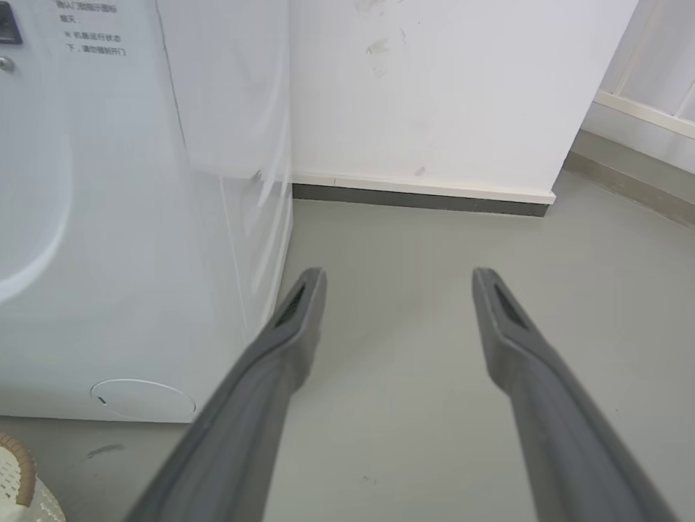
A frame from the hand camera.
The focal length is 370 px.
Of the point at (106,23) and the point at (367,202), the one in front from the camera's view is the point at (106,23).
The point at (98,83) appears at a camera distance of 22 cm.
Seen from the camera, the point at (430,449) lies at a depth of 51 cm.
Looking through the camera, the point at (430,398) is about 57 cm away.
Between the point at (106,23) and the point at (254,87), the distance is 25 cm.
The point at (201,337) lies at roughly 38 cm from the camera.
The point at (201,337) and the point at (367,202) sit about 67 cm from each other.
